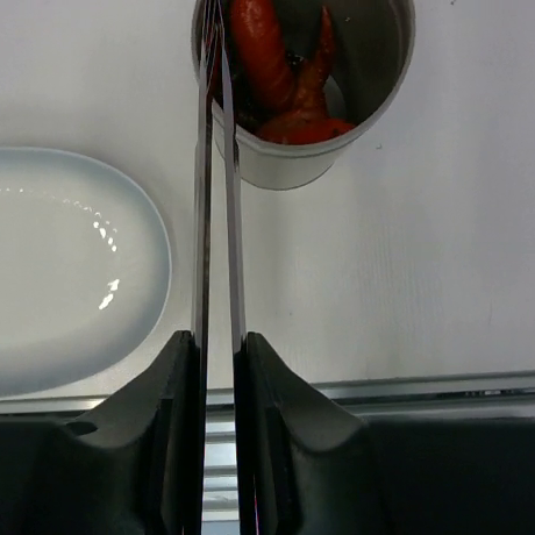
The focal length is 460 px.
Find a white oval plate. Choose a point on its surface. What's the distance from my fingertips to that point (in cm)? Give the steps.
Where the fingertips would meet: at (219, 343), depth ≈ 14.9 cm
White oval plate: at (45, 278), depth ≈ 37.5 cm
Ahead = object depth - fingertip depth = 37.5 - 14.9 = 22.6 cm
Right of the fingertips ≈ -14.5 cm
Down from the fingertips ≈ -2.4 cm
Total distance = √(ahead² + right² + down²) = √(22.6² + (-14.5)² + (-2.4)²) = 27.0 cm
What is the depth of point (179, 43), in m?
0.358
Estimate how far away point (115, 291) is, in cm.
37.0
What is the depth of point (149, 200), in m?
0.336
